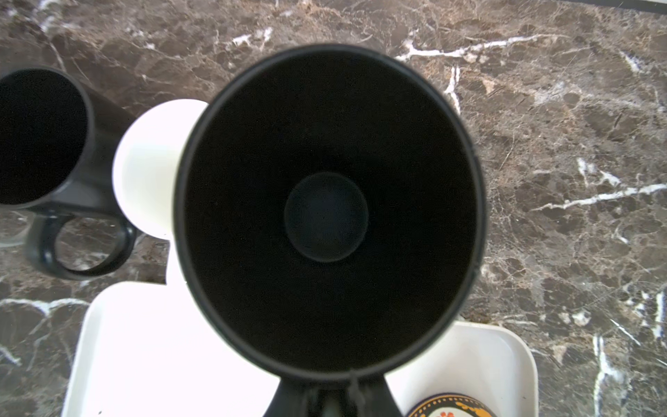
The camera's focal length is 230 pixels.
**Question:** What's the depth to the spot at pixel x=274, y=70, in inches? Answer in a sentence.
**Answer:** The spot at pixel x=274, y=70 appears at a camera distance of 2.7 in.

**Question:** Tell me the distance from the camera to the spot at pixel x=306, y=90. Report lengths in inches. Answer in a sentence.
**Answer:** The depth of the spot at pixel x=306, y=90 is 3.2 in.

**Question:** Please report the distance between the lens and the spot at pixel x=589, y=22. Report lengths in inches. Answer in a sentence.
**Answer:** The distance between the lens and the spot at pixel x=589, y=22 is 10.0 in.

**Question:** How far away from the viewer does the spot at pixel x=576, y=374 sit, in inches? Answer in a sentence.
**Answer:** The spot at pixel x=576, y=374 sits 8.1 in from the camera.

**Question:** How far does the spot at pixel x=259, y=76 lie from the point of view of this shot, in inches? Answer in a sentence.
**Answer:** The spot at pixel x=259, y=76 lies at roughly 2.6 in from the camera.

